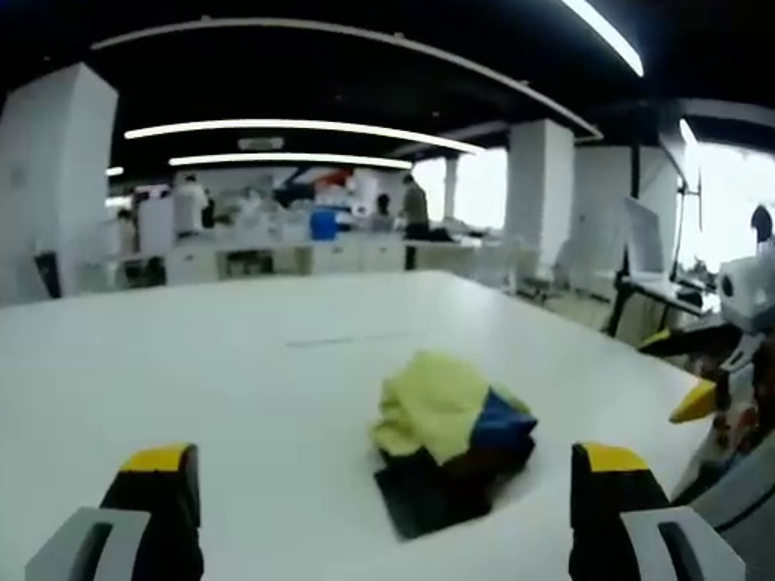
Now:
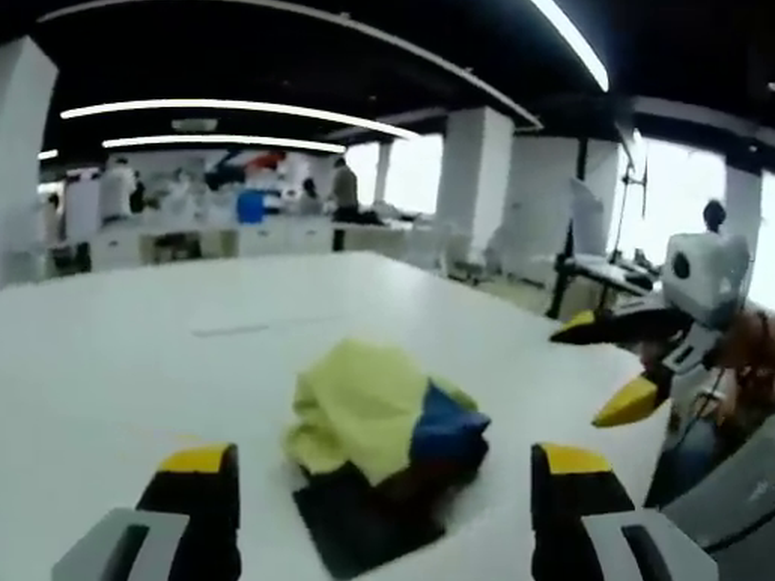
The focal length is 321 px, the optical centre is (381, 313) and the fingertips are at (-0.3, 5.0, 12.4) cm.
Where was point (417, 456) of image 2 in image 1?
[475, 444]
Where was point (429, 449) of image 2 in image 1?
[485, 439]
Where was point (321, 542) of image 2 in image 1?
[393, 511]
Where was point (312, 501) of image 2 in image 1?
[388, 481]
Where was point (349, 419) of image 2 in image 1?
[424, 414]
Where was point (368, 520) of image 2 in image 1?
[432, 495]
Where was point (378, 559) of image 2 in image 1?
[436, 525]
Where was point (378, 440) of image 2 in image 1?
[445, 430]
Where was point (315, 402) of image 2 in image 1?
[397, 402]
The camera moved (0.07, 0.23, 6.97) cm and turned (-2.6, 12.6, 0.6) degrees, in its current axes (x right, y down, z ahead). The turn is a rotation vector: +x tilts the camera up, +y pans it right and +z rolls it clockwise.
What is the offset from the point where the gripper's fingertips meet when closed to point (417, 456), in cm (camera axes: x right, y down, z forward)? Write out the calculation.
Same point in image 1: (475, 444)
Lens distortion: small
Without the rotation = (475, 444) rotated by (2.6, -12.6, -0.6) degrees = (402, 422)
Disparity in y = 422 - 456 = -34 px
Pixels from centre = 422 - 313 = 109 px
Depth = (focal length * move down - pixels from centre * move ahead) / disparity = (321 * 0.23 - 109 * 6.97) / (-34) = (73.83 - 759.73) / (-34) = -685.9 / (-34) = 20.2 cm
Right of the camera: about 2.4 cm
Down from the camera: about 9.7 cm
Offset = (right, down, depth) - fingertips = (2.4, 9.7, 20.2) - (-0.3, 5.0, 12.4) = (2.7, 4.7, 7.8) cm
Between the fingers? no
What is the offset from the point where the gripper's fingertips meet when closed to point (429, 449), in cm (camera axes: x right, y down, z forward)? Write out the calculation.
Same point in image 1: (485, 439)
Lens distortion: too large to triangulate
Depth by eye: about 21.4 cm
Right of the camera: about 3.4 cm
Down from the camera: about 9.7 cm
Offset = (right, down, depth) - fingertips = (3.4, 9.7, 21.4) - (-0.3, 5.0, 12.4) = (3.7, 4.7, 9.0) cm
Between the fingers? no
